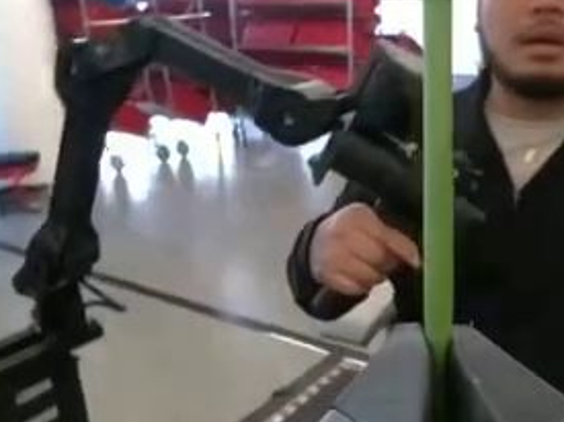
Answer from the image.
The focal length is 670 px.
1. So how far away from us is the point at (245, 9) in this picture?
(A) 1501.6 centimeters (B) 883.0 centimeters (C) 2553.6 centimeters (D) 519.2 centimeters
(D)
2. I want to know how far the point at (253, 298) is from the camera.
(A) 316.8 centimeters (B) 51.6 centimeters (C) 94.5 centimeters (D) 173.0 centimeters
(A)
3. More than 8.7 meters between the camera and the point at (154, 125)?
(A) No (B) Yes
(A)
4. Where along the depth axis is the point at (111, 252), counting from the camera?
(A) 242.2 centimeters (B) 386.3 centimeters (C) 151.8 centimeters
(B)
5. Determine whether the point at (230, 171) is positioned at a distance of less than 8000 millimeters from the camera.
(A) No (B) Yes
(B)
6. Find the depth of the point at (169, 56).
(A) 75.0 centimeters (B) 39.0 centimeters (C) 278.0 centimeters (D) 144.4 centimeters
(A)
